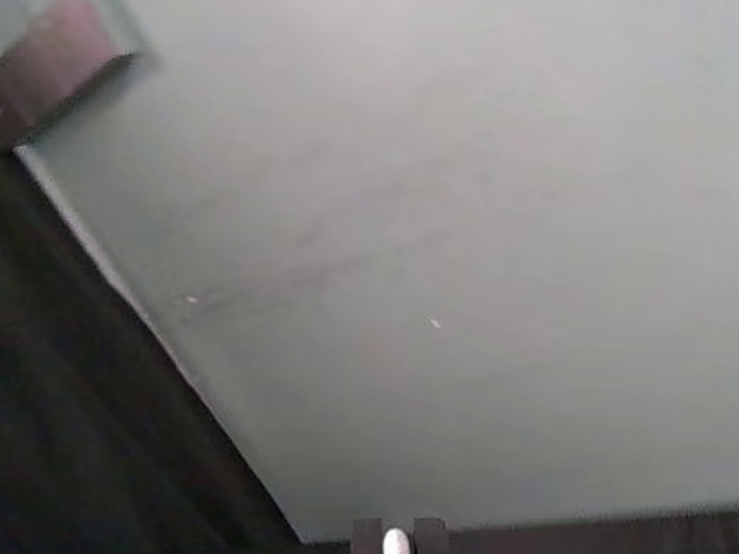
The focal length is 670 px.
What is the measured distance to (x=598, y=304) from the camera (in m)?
0.704

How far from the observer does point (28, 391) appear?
34.87 inches

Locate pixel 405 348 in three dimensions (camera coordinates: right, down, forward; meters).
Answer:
(0.043, 0.088, 0.824)

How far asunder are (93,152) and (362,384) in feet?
1.516

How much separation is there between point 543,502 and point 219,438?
46.5cm

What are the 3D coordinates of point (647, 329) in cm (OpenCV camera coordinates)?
(28.6, 5.5, 69.7)

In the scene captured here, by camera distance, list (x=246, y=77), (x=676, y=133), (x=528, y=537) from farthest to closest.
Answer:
(x=246, y=77)
(x=676, y=133)
(x=528, y=537)

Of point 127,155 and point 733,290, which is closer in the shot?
point 733,290

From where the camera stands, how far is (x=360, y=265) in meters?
0.789

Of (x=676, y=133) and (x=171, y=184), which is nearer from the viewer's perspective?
(x=676, y=133)

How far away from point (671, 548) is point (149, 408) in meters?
0.741

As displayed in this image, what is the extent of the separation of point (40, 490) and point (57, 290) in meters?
0.272

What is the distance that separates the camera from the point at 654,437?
0.754 metres

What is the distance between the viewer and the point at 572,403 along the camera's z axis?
77.1 cm

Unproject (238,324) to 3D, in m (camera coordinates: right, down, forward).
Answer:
(-0.179, 0.065, 0.911)

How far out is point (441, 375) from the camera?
822 millimetres

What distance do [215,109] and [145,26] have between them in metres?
0.118

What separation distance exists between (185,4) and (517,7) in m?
0.353

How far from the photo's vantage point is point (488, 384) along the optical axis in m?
0.802

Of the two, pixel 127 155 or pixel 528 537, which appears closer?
pixel 528 537

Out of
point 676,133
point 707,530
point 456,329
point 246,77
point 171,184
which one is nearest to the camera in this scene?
point 707,530

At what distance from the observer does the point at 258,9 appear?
0.690 m

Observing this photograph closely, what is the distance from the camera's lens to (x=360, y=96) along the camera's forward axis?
0.694 m
